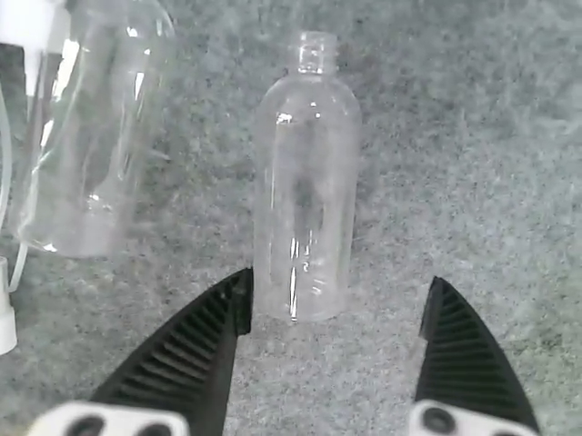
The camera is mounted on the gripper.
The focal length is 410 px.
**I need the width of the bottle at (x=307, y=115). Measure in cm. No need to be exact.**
The physical width of the bottle at (x=307, y=115) comes out to 5 cm.

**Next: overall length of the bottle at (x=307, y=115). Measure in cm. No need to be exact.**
The overall length of the bottle at (x=307, y=115) works out to 14 cm.

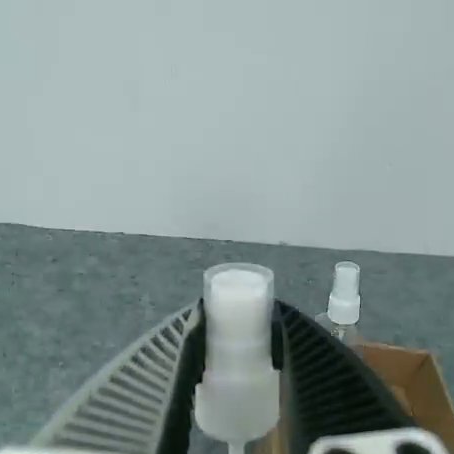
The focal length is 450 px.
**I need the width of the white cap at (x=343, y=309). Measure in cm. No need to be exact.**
The physical width of the white cap at (x=343, y=309) comes out to 2 cm.

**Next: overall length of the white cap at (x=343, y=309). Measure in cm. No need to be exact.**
The overall length of the white cap at (x=343, y=309) works out to 4 cm.

